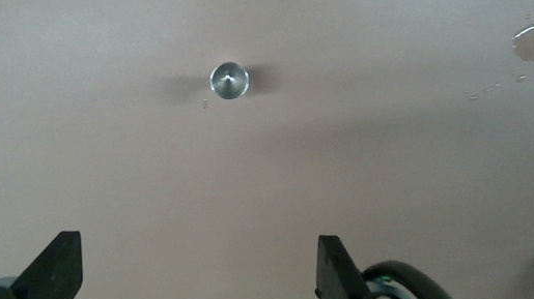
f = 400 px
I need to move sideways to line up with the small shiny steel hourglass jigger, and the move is 1.6 centimetres right.
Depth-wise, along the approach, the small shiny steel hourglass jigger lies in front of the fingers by 36.5 centimetres.
